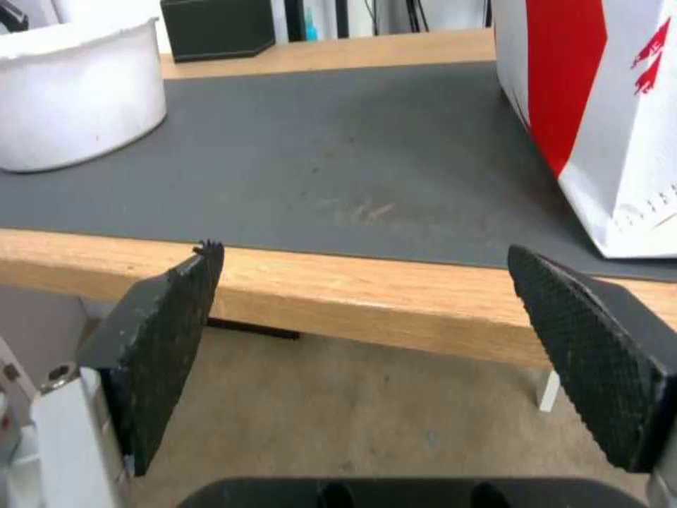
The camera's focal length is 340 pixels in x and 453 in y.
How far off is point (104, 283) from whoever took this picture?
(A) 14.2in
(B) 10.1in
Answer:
(B)
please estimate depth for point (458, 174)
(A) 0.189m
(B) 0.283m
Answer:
(B)
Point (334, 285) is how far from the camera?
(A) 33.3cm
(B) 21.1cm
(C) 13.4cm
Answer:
(B)
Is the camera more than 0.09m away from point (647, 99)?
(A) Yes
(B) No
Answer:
(A)
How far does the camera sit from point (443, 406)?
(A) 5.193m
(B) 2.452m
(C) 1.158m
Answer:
(C)
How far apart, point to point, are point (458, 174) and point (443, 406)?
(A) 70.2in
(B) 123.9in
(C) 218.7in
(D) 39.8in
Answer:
(D)
